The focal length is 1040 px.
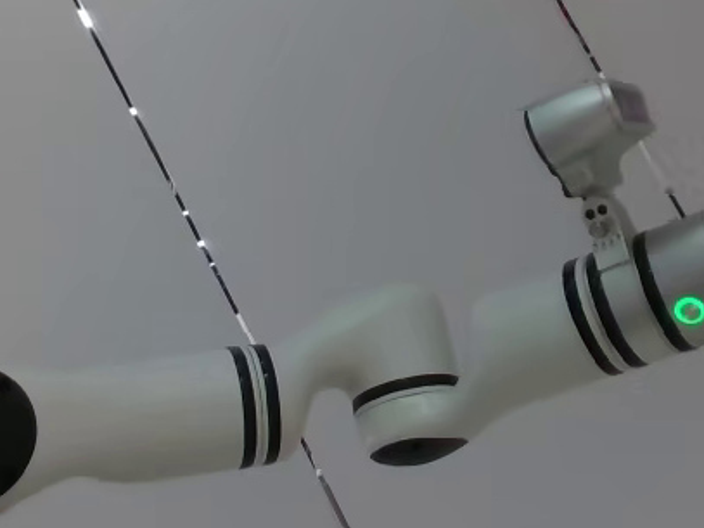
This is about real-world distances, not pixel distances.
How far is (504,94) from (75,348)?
0.448 meters

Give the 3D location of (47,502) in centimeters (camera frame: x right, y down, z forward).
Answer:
(-24.6, 19.3, 87.2)

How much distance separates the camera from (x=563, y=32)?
0.990 metres

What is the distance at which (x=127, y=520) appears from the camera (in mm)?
876

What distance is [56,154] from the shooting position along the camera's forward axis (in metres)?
0.913

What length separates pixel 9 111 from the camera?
913 mm

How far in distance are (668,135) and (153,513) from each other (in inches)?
21.89

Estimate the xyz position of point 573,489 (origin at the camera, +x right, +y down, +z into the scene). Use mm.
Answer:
(193, 195, 917)

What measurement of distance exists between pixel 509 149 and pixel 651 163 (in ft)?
0.447

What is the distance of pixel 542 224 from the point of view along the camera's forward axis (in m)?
0.958

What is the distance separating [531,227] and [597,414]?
0.177 m

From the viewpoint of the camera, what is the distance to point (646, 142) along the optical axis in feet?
3.210

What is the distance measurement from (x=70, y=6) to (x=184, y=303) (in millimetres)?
285

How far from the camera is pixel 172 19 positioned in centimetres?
94.9

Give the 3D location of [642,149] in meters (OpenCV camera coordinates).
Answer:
(0.274, -0.108, 0.978)

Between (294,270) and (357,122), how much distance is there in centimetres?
15.0

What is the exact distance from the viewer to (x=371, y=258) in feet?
3.076

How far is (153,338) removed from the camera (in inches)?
35.40
